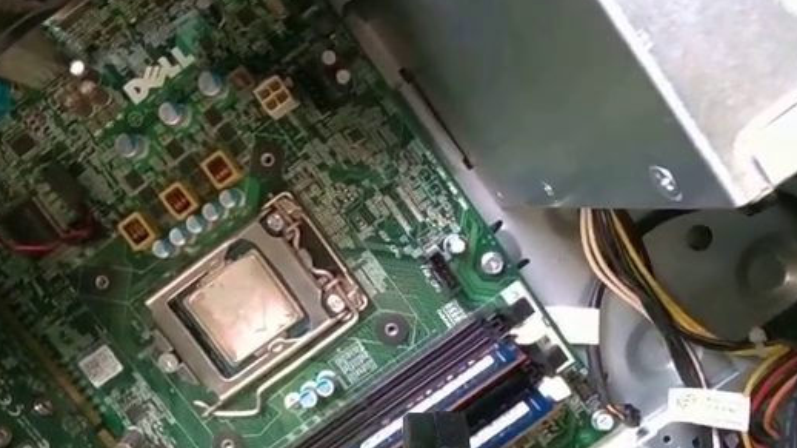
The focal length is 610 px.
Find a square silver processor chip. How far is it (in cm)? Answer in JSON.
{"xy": [242, 308], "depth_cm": 21.5}
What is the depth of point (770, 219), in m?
0.23
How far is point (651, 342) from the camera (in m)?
0.23
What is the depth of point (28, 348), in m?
0.21
